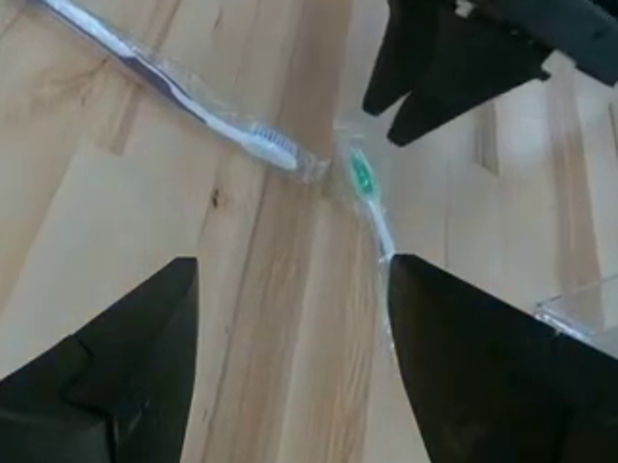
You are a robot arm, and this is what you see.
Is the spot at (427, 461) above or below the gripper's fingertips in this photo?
In the photo, the spot at (427, 461) is below the gripper's fingertips.
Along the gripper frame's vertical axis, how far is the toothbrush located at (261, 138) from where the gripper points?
It's 45 mm down.
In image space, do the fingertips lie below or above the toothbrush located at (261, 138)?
In the image, the fingertips are below the toothbrush located at (261, 138).
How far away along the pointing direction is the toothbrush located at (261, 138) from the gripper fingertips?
About 231 mm along the axis.
